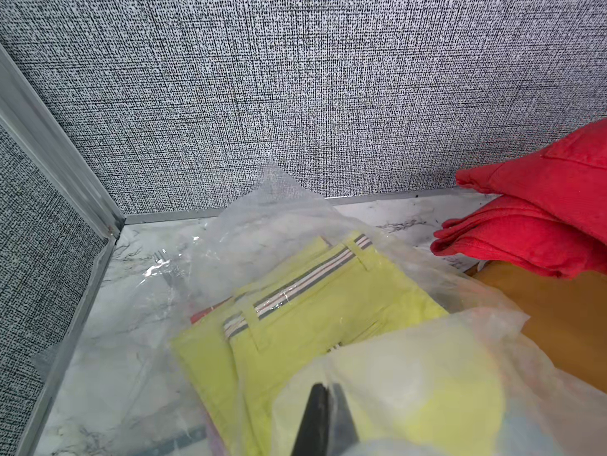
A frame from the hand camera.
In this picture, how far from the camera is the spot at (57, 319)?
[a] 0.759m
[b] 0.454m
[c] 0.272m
[b] 0.454m
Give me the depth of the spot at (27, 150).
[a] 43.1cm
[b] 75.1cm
[a] 43.1cm
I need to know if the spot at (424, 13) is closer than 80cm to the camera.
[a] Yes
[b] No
[a] Yes
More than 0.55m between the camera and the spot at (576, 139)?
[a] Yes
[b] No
[b] No
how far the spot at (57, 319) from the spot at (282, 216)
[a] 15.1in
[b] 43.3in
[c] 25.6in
[a] 15.1in
